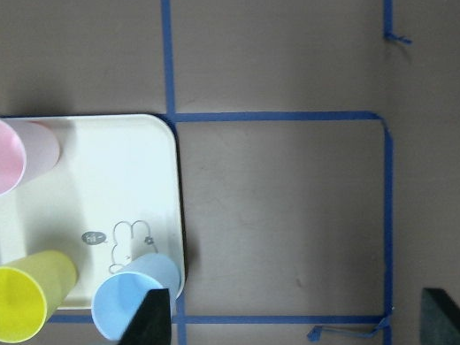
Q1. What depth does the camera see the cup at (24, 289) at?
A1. 16.2 in

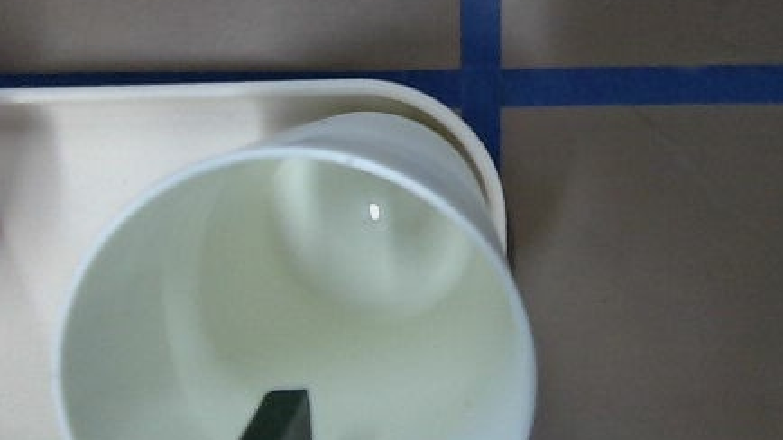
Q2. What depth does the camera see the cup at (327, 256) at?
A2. 8.3 in

